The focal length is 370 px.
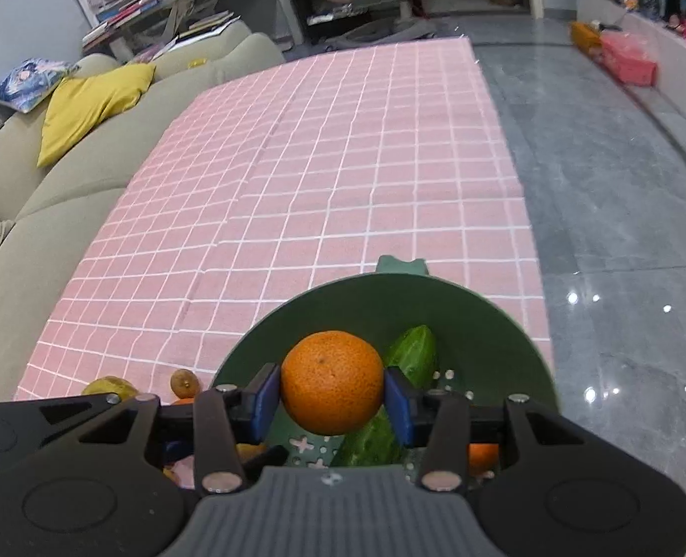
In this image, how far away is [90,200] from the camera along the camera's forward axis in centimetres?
66.0

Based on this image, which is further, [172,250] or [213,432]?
[172,250]

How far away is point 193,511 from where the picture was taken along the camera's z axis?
4.8 centimetres

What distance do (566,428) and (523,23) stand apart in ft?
8.720

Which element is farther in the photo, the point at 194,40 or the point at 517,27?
the point at 517,27

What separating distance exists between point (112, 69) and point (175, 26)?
1.218ft

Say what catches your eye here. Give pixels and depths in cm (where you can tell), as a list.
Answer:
- large orange (332, 381): 12.6 cm
- beige sofa (4, 209)
- pink checked tablecloth (319, 169): 45.8 cm
- greenish fruit (106, 386)

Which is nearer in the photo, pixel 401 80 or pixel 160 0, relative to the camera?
pixel 401 80

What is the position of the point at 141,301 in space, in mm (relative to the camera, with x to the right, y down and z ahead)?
(-236, 26, 394)

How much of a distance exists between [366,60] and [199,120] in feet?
1.223

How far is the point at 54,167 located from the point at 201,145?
0.759 m

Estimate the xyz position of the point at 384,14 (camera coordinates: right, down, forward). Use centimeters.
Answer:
(28.2, -170.6, 196.9)

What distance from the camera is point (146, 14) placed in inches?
45.92

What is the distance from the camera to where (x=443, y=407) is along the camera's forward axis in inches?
3.50

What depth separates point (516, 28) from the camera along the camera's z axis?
5.753ft

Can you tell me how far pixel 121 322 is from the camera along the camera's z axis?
0.381 metres

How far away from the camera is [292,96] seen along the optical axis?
2.093 feet

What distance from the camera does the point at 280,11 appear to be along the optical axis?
2086 mm
